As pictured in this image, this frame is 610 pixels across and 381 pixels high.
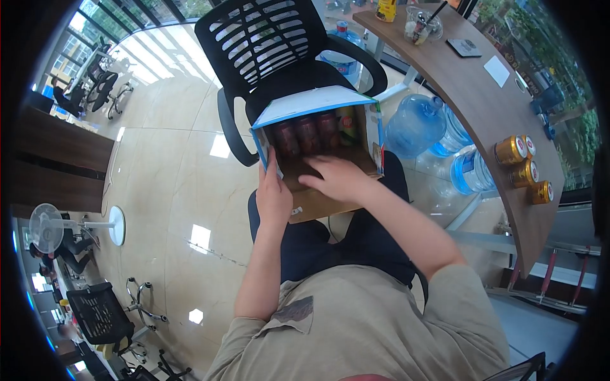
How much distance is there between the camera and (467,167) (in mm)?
819

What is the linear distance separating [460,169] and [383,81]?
77.8cm

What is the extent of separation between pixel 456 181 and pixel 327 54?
1.088m

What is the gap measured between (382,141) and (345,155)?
0.664ft

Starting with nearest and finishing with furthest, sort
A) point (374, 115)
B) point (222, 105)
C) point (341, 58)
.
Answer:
point (374, 115), point (222, 105), point (341, 58)

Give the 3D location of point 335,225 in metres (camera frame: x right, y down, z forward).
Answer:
(0.143, 0.179, 1.074)

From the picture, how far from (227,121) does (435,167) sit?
4.142ft

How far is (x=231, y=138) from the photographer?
22.80 inches

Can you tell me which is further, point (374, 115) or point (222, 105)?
point (222, 105)

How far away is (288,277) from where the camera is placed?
19.30 inches

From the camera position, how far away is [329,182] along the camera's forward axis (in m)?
0.389

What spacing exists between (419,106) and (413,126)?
142 mm

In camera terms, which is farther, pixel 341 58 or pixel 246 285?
pixel 341 58

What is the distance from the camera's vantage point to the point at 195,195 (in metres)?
1.204

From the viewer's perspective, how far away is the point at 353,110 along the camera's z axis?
20.47 inches

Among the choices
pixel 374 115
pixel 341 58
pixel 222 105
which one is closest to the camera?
pixel 374 115

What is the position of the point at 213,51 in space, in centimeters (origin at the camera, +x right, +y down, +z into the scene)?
(-32.6, -48.3, 47.6)

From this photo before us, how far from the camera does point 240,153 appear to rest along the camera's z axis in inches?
23.24

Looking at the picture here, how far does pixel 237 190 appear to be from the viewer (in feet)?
3.912

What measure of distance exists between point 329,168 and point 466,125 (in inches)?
14.68

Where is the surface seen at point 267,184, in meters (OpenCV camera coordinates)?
(-0.084, -0.018, 0.389)

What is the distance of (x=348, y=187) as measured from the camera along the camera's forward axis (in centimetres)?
36.2
